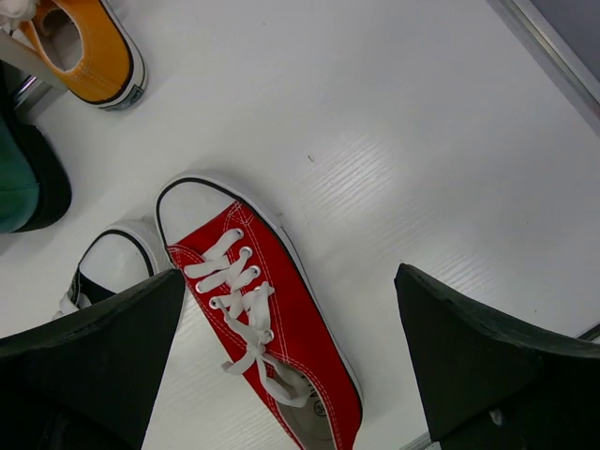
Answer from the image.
If you average the pixel positions of the orange shoe seen at [76, 35] and the red shoe seen at [232, 248], is the result to the left or right of the red shoe seen at [232, 248]?
left
If a perception system reported the orange shoe seen at [76, 35]'s side relative to the gripper in the camera view without error, which side would it report, left or right?
left
Cropping slivers off the image's lower edge, which object is lost sooner, the orange shoe seen at [76, 35] or the red shoe seen at [232, 248]?
the red shoe
